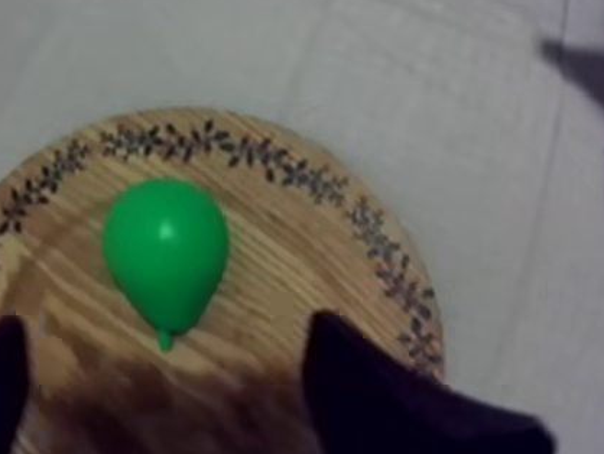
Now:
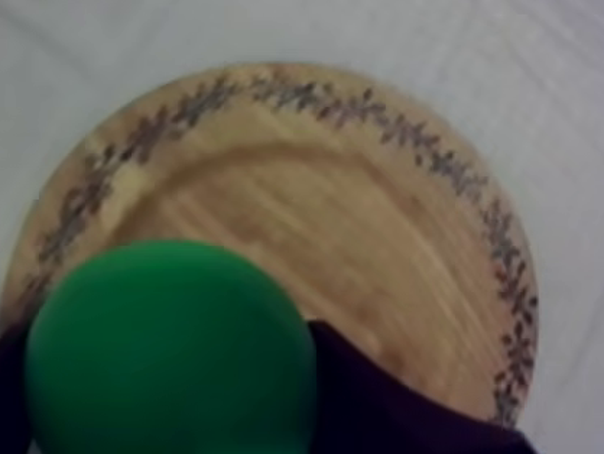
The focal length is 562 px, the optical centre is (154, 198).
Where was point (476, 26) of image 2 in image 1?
[328, 29]
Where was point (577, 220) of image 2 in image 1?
[474, 199]
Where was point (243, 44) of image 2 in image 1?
[98, 104]
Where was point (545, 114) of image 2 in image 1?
[418, 98]
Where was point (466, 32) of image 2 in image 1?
[317, 38]
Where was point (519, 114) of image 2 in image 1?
[387, 105]
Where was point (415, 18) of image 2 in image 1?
[261, 38]
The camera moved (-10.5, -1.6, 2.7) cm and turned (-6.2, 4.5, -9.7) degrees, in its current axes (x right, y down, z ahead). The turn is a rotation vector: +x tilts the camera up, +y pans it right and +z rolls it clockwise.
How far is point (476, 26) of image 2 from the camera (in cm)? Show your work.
Same point in image 1: (328, 29)
Lens distortion: too large to triangulate
Estimated depth ≈ 31.5 cm
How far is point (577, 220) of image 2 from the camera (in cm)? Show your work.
Same point in image 1: (474, 199)
Lens distortion: too large to triangulate
Estimated depth ≈ 28.9 cm
